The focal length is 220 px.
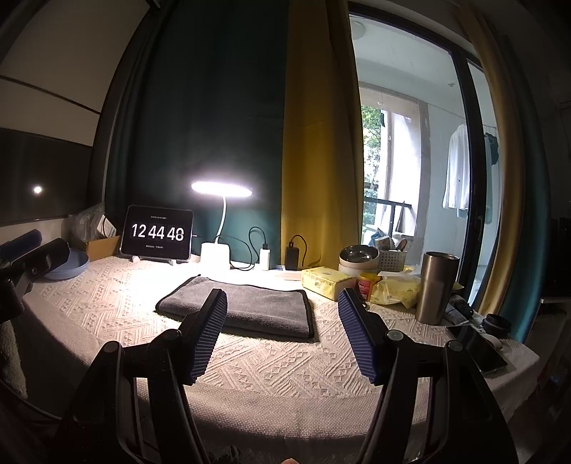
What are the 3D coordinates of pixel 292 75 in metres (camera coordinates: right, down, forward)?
(0.037, -0.552, 0.623)

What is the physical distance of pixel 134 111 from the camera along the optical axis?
2.011 feet

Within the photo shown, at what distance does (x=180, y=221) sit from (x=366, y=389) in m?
0.700

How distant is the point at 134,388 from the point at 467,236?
1.249 meters

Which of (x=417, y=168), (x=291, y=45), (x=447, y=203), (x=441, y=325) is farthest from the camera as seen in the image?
(x=417, y=168)

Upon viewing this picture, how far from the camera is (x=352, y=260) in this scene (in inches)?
24.35

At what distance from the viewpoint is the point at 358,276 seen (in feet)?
1.767

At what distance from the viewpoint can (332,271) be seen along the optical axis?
0.587m

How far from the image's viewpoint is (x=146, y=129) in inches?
25.62

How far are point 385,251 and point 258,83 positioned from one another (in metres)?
0.689

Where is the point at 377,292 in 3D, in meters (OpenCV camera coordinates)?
(0.231, 0.143, 0.487)

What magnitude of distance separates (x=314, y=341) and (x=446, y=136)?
100.12 inches

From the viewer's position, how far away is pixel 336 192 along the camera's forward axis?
25.72 inches

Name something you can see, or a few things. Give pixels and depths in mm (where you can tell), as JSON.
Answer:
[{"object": "steel tumbler", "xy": [435, 286], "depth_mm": 360}, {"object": "phone", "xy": [475, 346]}]

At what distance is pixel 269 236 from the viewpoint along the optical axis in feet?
2.361

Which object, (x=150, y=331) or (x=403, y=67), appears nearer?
(x=150, y=331)

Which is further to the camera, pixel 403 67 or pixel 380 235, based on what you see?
pixel 403 67

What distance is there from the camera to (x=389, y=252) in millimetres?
602
